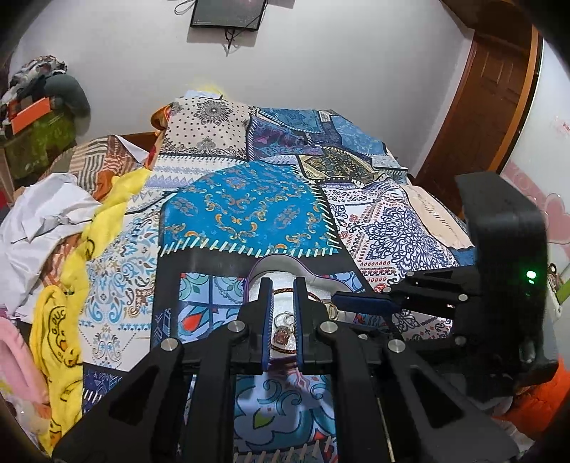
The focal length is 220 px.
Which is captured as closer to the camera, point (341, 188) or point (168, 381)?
point (168, 381)

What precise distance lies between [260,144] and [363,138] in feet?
1.35

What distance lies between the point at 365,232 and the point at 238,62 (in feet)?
4.35

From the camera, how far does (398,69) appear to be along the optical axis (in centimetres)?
122.1

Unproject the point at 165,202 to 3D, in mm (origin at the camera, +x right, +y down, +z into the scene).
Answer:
(-149, -33, 240)

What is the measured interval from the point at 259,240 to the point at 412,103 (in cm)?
202.4

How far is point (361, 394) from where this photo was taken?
46 mm

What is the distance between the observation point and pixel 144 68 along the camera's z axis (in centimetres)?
83.9

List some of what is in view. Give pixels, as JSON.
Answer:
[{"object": "yellow cloth", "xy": [61, 321]}, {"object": "wooden door", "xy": [492, 89]}]

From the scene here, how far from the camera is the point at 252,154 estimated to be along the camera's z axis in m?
0.54

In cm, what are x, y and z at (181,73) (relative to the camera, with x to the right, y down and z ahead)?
(-63.4, -94.9, 96.7)

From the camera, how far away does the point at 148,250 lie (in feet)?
0.67

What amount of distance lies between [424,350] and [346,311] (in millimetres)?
91

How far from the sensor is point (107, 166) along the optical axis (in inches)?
23.31

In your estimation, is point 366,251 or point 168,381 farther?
point 366,251

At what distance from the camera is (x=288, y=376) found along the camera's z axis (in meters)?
0.15

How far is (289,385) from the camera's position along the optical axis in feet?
0.46

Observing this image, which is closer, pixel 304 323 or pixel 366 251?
pixel 304 323
